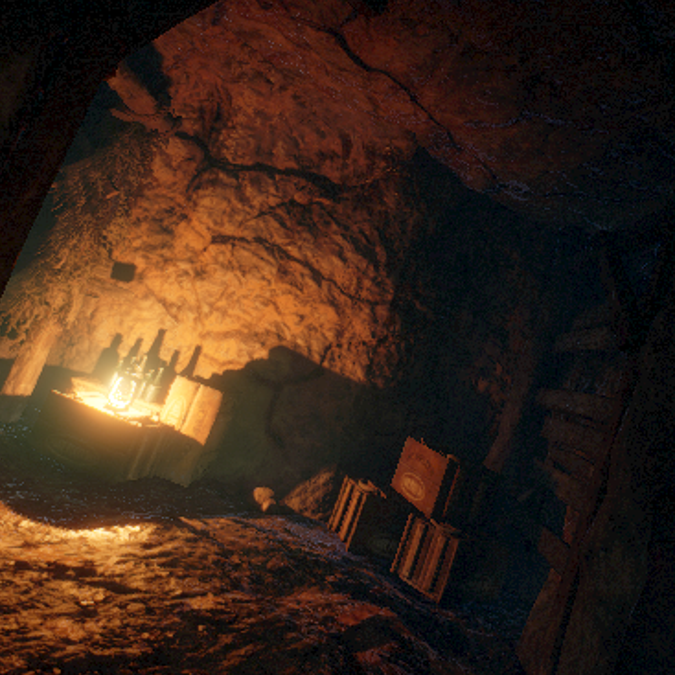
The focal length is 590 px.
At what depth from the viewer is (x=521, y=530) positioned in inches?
245

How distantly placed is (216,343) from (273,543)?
3107 millimetres

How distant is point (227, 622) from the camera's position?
4.02 meters

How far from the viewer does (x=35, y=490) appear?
5.78m

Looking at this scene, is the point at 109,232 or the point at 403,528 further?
the point at 109,232

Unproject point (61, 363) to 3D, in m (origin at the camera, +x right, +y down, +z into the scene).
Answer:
(-3.43, 0.27, 8.24)

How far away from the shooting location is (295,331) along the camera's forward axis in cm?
772

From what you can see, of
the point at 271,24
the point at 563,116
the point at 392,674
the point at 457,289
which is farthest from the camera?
the point at 457,289

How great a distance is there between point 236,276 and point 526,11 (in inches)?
200

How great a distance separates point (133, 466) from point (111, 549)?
5.95ft

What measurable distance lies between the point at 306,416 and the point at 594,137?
4.66 m

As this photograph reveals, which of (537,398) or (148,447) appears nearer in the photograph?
(148,447)

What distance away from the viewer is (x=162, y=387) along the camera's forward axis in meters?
8.17

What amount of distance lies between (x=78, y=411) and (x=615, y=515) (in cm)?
516

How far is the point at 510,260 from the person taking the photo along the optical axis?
7744 mm

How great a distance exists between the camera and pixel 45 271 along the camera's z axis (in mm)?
7216

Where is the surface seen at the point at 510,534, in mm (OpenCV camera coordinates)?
(2207, 2452, 7449)

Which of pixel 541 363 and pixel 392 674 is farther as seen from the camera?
pixel 541 363

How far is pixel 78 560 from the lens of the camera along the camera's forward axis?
14.6 ft

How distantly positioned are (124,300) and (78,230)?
3.16 ft

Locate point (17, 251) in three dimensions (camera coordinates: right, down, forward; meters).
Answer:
(-1.42, -0.41, 2.91)

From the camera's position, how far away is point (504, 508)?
7.03 m

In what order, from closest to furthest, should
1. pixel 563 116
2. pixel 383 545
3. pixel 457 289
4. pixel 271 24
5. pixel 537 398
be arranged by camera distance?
1. pixel 563 116
2. pixel 271 24
3. pixel 383 545
4. pixel 537 398
5. pixel 457 289
